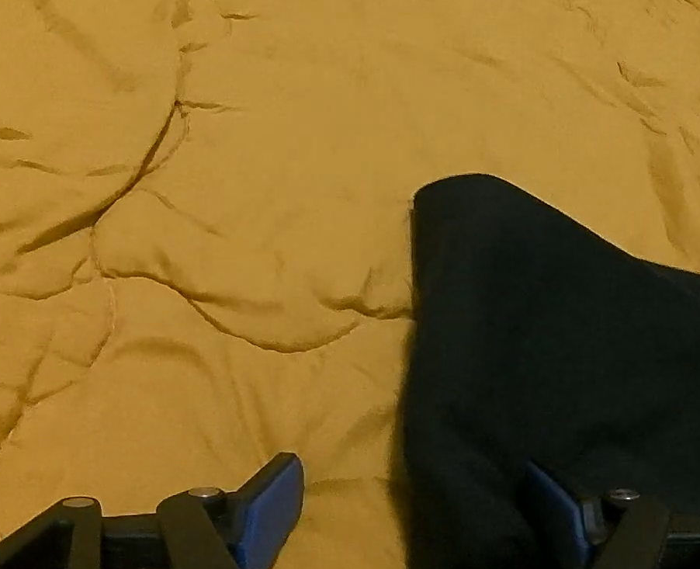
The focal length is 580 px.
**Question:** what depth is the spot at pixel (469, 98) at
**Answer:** 28.7 cm

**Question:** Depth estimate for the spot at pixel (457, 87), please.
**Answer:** 29.3 cm

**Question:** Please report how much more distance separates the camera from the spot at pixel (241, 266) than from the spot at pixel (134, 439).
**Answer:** 4.3 cm

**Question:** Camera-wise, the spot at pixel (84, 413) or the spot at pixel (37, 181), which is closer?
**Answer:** the spot at pixel (84, 413)

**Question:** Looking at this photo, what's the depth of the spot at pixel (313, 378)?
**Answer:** 17.5 cm

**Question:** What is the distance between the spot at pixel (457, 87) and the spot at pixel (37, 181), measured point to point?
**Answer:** 21.0 cm

